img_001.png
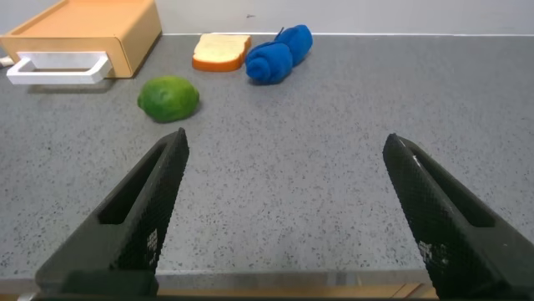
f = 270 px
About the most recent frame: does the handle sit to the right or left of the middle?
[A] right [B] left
[B]
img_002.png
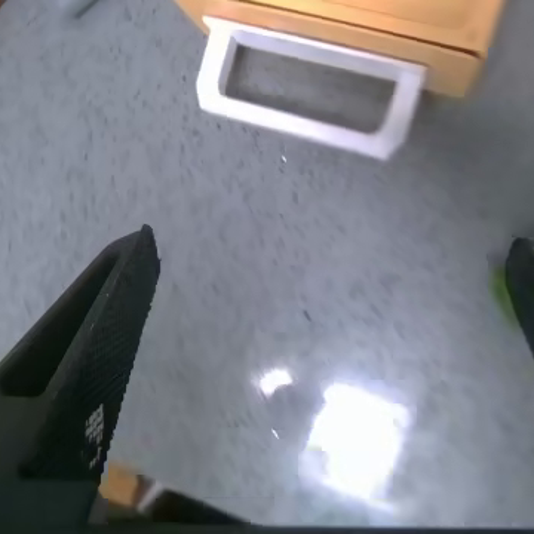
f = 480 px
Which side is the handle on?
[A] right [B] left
[A]
